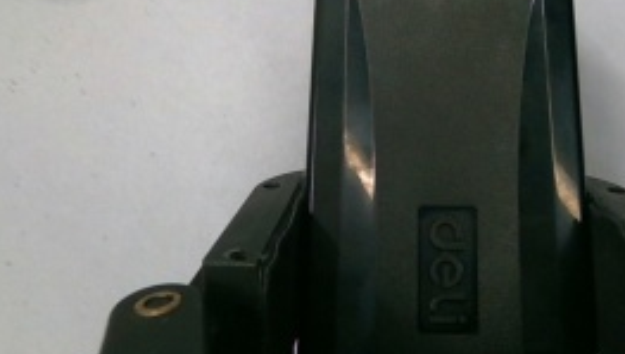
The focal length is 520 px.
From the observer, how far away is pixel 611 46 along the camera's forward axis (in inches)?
4.81

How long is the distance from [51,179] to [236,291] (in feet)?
0.306

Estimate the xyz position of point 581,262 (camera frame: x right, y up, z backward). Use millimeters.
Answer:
(41, -13, -73)

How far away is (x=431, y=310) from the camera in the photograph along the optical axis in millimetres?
73

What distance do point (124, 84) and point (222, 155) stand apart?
0.110ft

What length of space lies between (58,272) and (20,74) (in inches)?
2.14

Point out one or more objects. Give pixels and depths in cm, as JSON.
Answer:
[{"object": "black eraser block", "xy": [440, 124], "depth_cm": 7.8}]

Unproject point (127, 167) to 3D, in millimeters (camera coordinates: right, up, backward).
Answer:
(-46, 2, -137)

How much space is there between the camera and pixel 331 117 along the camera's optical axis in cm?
8.2

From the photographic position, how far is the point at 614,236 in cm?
6.9

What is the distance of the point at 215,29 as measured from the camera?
14.1 centimetres

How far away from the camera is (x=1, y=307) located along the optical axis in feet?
0.441

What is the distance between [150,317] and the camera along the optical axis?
2.51 inches

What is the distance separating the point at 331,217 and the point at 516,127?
0.032 m

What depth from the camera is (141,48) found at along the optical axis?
14.3cm

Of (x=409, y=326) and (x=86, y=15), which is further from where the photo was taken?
(x=86, y=15)

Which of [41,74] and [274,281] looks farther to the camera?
[41,74]
